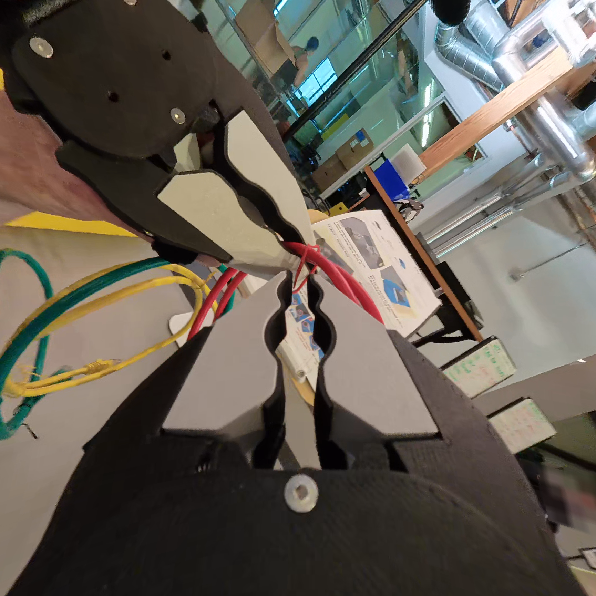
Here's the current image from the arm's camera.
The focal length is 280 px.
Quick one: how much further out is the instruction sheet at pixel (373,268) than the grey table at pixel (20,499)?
30.1 centimeters
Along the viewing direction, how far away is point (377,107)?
484.9 centimeters
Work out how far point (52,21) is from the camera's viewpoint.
9.6 centimeters
